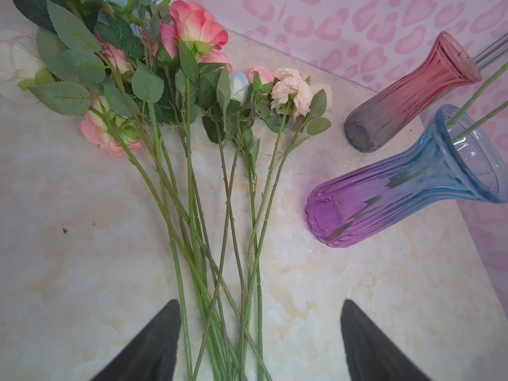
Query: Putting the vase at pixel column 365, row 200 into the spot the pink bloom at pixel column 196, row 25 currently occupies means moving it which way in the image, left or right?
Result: Left.
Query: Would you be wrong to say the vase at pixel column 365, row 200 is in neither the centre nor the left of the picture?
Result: No.
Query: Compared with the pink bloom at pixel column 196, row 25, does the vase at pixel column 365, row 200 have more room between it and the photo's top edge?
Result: Yes.
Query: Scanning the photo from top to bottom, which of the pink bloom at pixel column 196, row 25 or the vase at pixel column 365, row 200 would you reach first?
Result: The pink bloom.
